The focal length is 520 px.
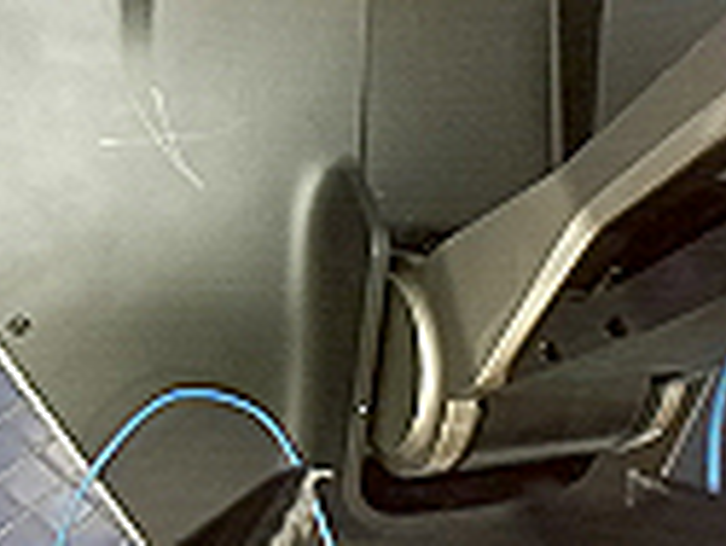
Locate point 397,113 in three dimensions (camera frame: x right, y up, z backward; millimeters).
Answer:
(24, 112, -368)

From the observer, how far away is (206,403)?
0.302m

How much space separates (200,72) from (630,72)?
32.3 centimetres

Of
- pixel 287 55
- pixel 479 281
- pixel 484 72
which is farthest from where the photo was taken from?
pixel 484 72

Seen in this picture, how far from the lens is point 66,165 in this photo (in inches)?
10.40

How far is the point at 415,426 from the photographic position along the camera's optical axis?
265mm

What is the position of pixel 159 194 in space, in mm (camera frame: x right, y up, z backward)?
(-111, 43, -285)

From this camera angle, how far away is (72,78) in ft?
0.862

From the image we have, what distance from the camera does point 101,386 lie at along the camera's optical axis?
0.279 metres

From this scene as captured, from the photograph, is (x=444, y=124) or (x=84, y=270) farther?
(x=444, y=124)

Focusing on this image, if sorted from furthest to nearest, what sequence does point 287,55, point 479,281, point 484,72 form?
point 484,72, point 287,55, point 479,281

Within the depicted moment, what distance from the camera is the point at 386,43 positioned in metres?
0.362

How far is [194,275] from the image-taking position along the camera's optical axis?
0.967 feet

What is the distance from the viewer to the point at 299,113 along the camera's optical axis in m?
0.312

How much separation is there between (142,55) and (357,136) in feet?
0.419

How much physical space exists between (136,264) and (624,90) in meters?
0.374

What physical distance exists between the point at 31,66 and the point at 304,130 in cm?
14.0

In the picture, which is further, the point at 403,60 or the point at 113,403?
the point at 403,60

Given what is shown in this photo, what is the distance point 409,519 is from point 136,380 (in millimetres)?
185

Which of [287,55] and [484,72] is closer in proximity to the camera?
[287,55]

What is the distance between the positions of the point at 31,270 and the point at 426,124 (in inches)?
10.43

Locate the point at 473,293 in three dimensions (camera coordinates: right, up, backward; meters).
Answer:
(0.051, -0.009, -0.239)

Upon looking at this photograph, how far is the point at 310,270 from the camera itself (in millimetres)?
314
